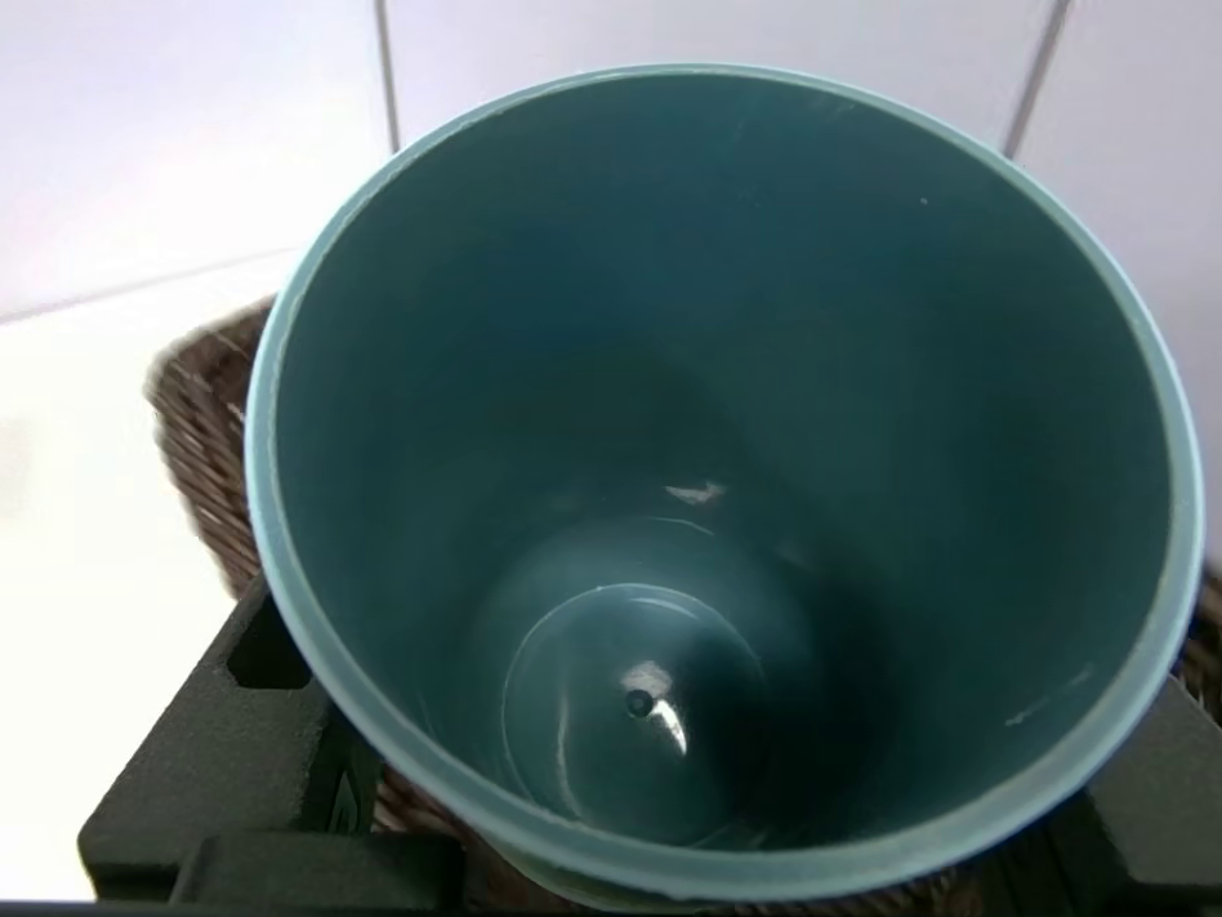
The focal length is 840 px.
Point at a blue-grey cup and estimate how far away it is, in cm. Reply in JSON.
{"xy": [727, 466], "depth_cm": 14.4}
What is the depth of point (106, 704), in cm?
28.9
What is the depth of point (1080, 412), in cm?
8.5
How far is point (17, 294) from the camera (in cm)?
46.4
